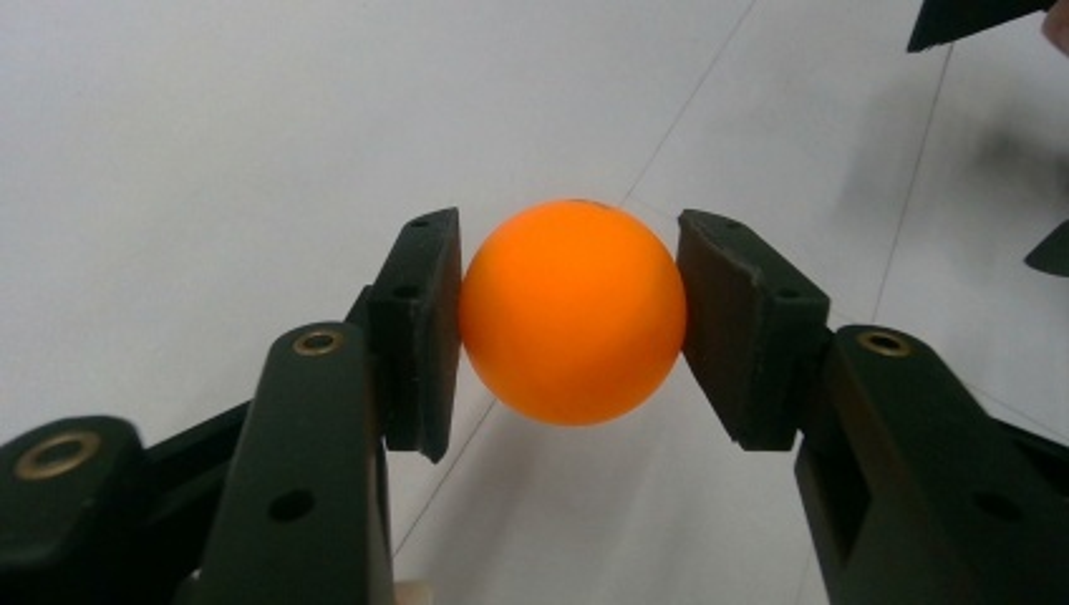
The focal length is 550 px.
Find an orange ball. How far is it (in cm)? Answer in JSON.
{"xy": [573, 301], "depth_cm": 8.0}
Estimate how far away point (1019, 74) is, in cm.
26.7
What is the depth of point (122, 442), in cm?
6.1
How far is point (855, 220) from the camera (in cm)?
20.4
